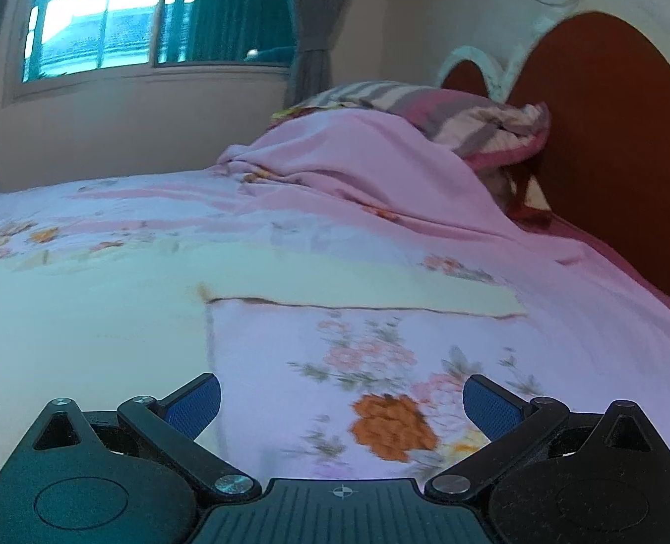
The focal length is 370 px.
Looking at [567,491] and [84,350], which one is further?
[84,350]

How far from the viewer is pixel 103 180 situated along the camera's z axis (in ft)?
3.168

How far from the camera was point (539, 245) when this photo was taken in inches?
23.75

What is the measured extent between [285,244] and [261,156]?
0.407 m

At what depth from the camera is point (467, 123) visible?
2.293 ft

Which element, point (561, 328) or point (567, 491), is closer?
point (567, 491)

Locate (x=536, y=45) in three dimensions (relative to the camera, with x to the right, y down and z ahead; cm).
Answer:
(53.7, -62.1, 75.0)

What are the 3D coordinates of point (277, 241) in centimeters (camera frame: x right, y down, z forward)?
(-8.0, -4.4, 51.6)

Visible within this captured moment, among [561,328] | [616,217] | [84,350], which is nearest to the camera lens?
[84,350]

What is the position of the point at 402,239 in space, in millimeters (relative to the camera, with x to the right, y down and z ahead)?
(109, -54, 592)

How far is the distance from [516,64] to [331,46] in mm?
1138

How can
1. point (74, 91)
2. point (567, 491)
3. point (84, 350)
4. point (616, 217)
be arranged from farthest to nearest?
point (74, 91), point (616, 217), point (84, 350), point (567, 491)

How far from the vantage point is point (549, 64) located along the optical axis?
0.724 m

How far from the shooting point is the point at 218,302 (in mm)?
356

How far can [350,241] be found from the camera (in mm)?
546

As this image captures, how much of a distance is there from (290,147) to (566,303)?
0.602 metres

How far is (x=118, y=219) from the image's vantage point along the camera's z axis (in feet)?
1.932

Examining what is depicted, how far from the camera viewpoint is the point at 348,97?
88.0 centimetres

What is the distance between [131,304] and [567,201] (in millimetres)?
894

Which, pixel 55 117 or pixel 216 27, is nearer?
pixel 55 117

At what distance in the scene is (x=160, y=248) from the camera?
1.533 ft

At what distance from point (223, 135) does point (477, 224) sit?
1447 millimetres

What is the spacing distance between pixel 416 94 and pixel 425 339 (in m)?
0.644
